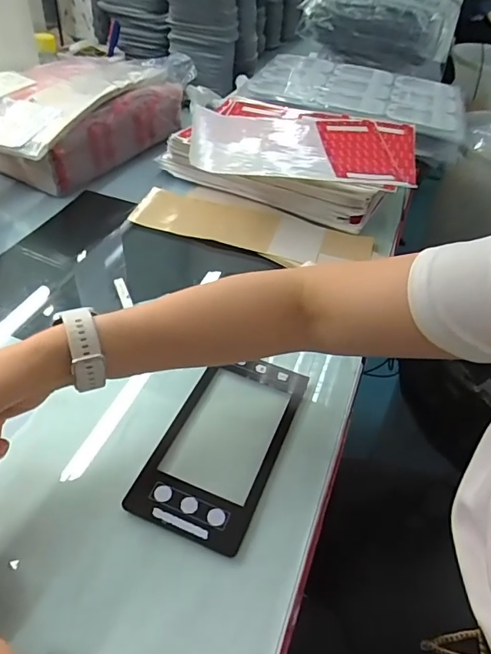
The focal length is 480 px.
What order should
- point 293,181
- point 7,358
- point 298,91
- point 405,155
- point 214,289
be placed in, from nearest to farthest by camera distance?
point 7,358
point 214,289
point 293,181
point 405,155
point 298,91

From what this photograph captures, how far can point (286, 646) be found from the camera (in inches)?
13.31

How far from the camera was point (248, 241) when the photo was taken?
2.369ft

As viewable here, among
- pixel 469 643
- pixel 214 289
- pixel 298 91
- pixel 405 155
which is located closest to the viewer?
pixel 214 289

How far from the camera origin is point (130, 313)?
0.36 meters

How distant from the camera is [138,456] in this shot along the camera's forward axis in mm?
426

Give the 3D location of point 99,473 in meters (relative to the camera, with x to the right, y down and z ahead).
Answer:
(-0.125, 0.125, 0.414)

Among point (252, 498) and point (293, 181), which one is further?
point (293, 181)

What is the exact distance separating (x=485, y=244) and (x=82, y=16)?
1.05 meters

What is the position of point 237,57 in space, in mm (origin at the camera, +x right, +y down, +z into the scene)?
(-19, -627, 1125)

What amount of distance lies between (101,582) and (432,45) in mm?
1452

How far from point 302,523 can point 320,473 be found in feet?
0.17

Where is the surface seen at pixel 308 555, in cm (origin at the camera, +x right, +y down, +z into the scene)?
(5.0, 18.2, 38.5)

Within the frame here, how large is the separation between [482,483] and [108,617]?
0.27 meters

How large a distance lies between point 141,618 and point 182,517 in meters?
0.07

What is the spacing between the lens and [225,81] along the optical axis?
3.496 ft

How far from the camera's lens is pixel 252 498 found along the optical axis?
1.324 ft

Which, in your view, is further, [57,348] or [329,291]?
[329,291]

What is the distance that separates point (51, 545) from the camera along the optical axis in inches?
14.26

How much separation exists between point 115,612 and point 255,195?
0.58m

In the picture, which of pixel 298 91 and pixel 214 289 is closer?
pixel 214 289

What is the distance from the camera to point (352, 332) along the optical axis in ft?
1.29

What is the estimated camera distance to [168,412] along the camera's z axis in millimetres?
457
